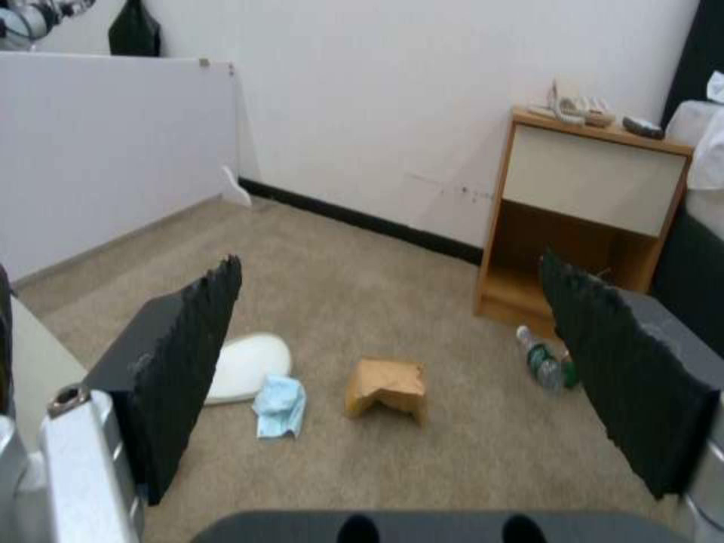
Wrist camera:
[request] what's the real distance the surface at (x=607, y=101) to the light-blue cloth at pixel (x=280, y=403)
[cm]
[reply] 112.4cm
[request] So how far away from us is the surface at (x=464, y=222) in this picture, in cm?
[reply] 132.8cm
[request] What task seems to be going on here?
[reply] The gripper seems to be approaching litter scattered on the floor, perhaps to pick it up, though it isn't holding anything yet.
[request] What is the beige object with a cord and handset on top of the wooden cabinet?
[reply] It looks like a corded telephone.
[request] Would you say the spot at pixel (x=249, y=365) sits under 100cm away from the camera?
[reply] Yep
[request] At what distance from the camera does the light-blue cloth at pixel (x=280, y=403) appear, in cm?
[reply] 69.1cm
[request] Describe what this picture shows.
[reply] An open gripper with dark, jagged-edged fingers faces a carpeted room where a crumpled brown paper item, a light-blue cloth, a white rounded object and plastic bottles lie on the floor near a wooden nightstand.
